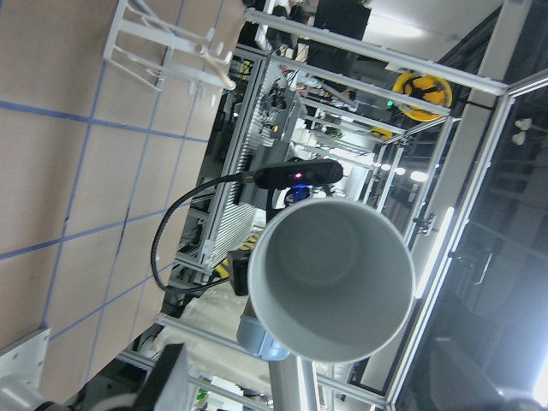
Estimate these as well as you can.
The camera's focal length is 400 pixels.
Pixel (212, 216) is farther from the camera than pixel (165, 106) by 1029 mm.
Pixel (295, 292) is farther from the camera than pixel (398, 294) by 43 mm.
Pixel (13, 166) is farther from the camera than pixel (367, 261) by 293 mm.
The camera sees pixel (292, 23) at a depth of 1327 mm.
